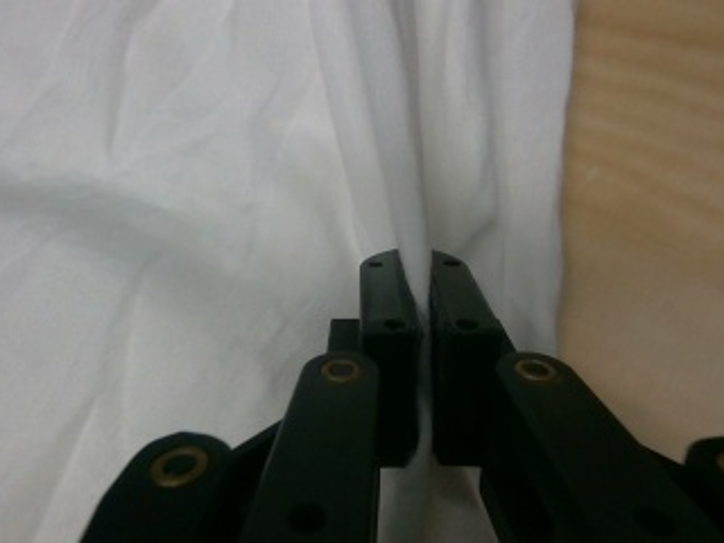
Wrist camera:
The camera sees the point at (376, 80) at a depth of 123 millimeters.
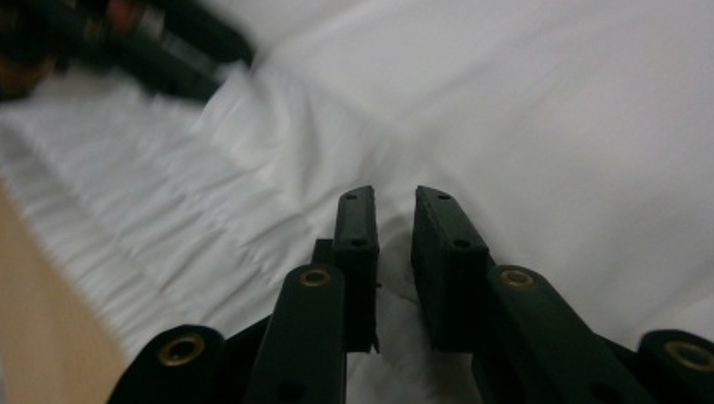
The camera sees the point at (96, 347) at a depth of 151 millimeters.
